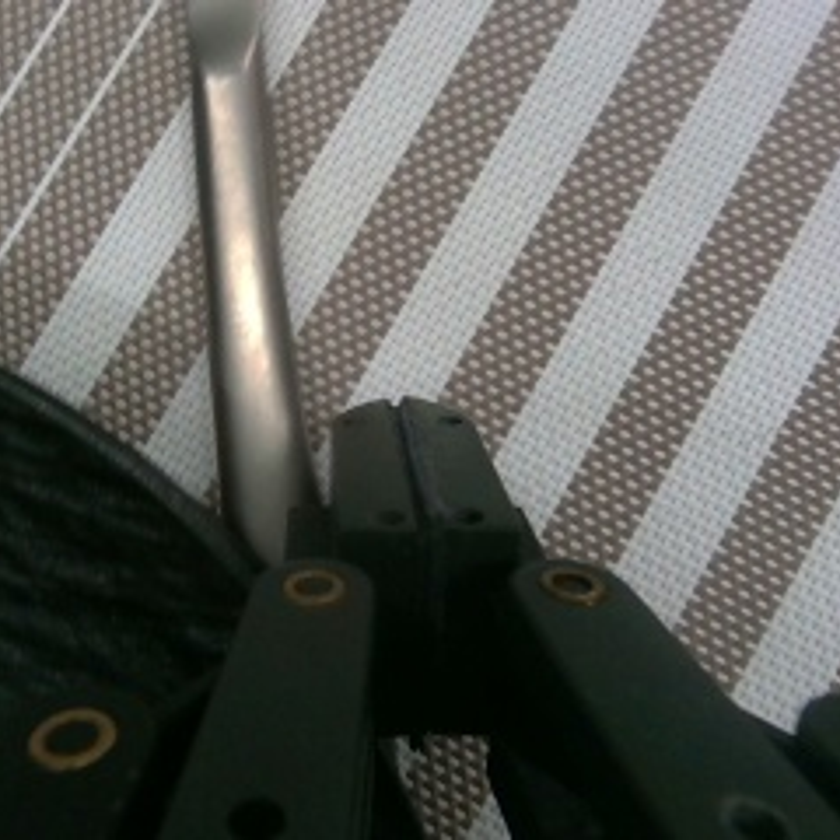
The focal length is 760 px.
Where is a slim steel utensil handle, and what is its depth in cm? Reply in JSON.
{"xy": [267, 474], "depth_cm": 9.7}
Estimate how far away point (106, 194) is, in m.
0.116
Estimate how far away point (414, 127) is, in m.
0.115
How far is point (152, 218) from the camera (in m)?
0.116
